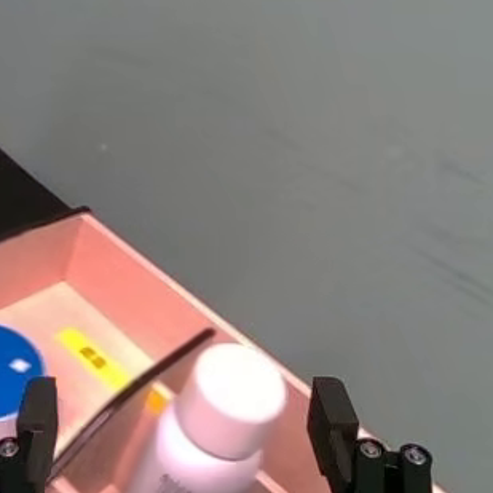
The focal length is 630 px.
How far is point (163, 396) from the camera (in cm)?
29.9
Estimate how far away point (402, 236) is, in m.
0.426
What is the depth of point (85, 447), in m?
0.274
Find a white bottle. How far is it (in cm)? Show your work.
Position in the image: (200, 463)
Opposite edges: (158, 425), (256, 471)
Span in the image = √((256 - 158)² + (471 - 425)²) = 108 px
Actual span ≈ 4.0 cm
Depth = focal length · actual span / span in the image = 630 · 4.0 / 108 = 23.3 cm
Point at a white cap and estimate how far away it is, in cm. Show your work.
Position in the image: (232, 399)
Opposite edges: (204, 448), (259, 351)
Span in the image = √((259 - 204)² + (448 - 351)²) = 112 px
Actual span ≈ 4.0 cm
Depth = focal length · actual span / span in the image = 630 · 4.0 / 112 = 22.5 cm
